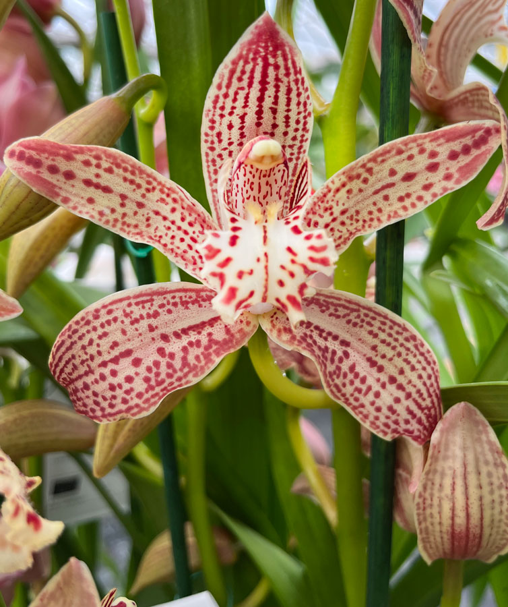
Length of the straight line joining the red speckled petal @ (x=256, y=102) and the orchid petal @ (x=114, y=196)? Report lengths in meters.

0.038 m

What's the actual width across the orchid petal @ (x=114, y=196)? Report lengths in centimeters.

1.6 cm

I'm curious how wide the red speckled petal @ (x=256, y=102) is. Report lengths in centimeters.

2.3 cm

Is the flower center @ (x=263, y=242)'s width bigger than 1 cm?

yes

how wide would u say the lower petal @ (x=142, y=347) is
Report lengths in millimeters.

25 mm

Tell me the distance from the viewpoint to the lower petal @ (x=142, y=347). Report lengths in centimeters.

20.7 cm

